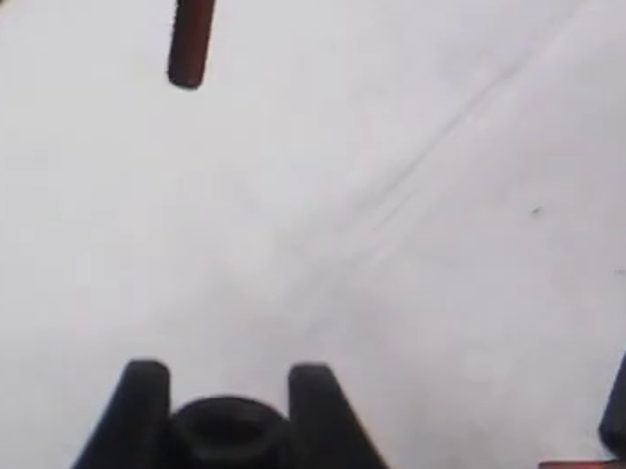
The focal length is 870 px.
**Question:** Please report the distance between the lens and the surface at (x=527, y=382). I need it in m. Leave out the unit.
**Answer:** 0.347

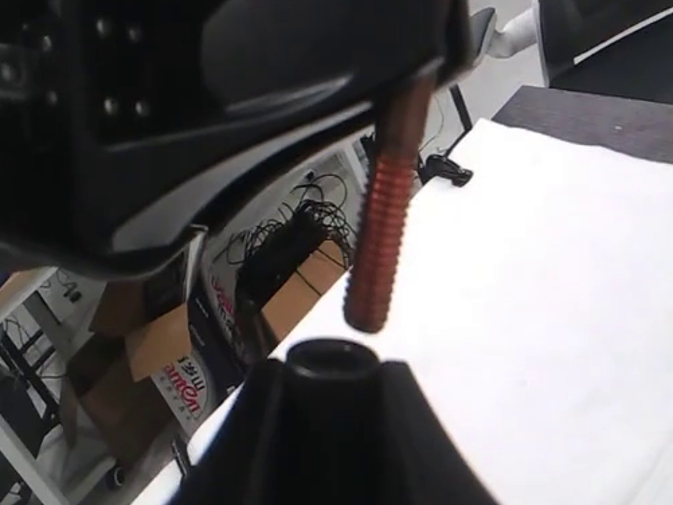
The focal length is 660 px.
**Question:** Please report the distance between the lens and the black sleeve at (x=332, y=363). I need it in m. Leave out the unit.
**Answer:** 0.105

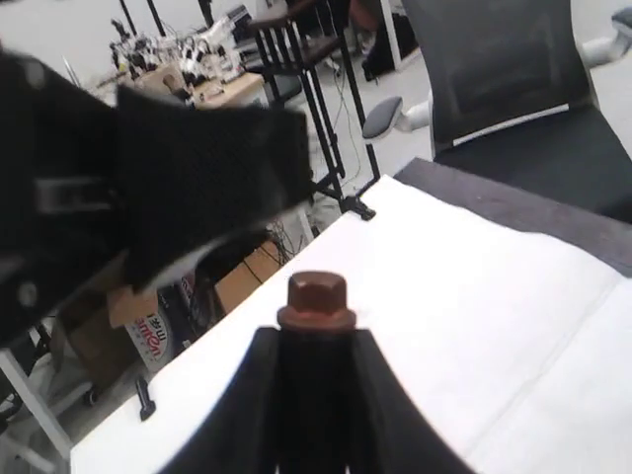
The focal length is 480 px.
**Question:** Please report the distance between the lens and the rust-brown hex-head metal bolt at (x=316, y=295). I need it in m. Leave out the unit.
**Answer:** 0.107

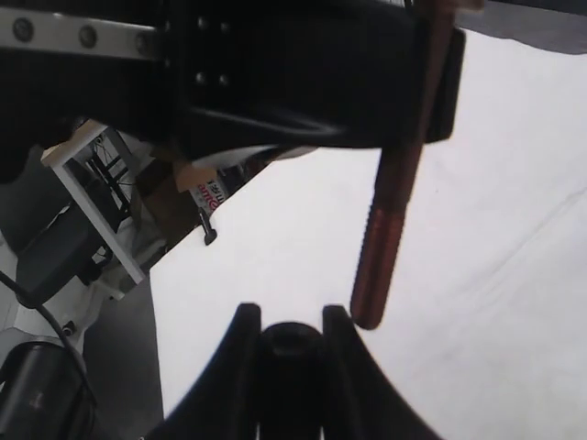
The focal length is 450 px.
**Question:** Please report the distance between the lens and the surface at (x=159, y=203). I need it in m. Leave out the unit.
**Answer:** 1.060

